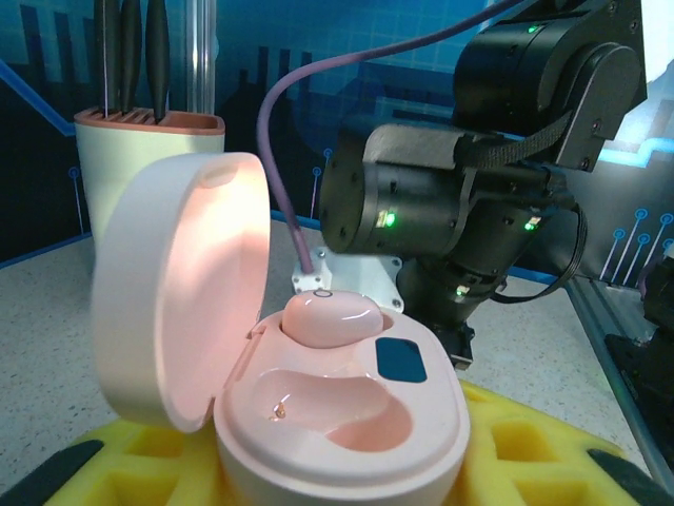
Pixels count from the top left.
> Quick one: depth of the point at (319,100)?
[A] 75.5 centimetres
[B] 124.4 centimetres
[A]
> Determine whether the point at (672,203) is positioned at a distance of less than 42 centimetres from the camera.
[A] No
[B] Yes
[A]
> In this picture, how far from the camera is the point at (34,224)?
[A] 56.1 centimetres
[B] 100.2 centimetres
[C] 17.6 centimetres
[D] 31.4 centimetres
[A]
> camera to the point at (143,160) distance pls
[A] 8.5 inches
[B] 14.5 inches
[B]
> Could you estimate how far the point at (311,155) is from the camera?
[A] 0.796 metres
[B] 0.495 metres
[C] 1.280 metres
[A]
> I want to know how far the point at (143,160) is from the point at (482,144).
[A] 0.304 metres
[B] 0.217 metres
[A]
